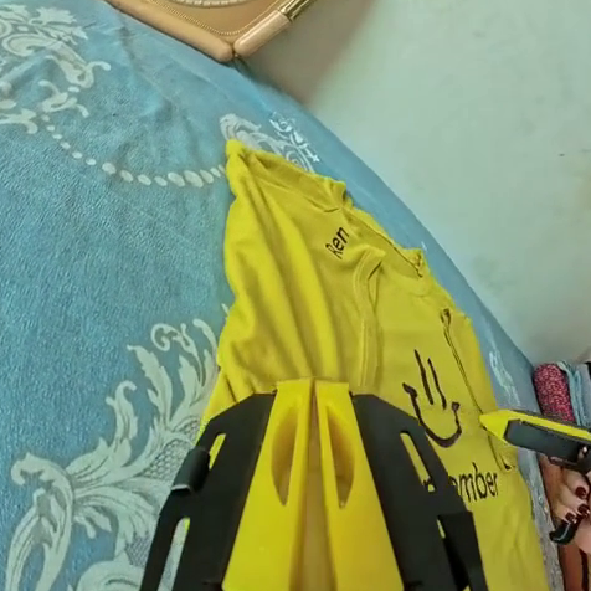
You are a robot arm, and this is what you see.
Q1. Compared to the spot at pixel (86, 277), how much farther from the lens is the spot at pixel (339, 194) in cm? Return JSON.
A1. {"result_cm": 42.0}

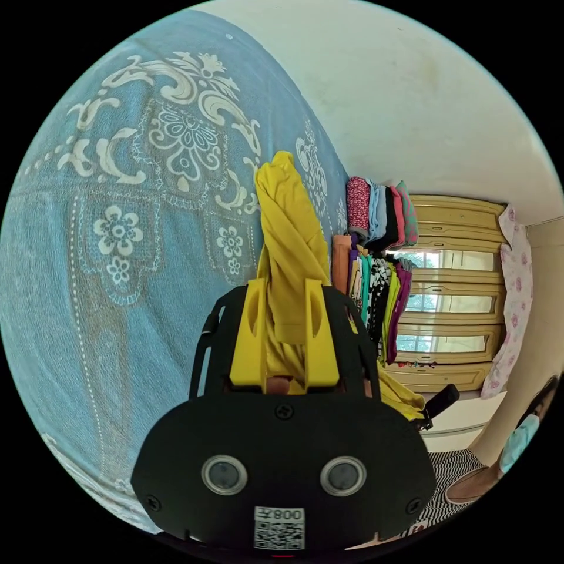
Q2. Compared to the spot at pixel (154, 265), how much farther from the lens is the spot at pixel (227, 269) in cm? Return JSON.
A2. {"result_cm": 8.5}

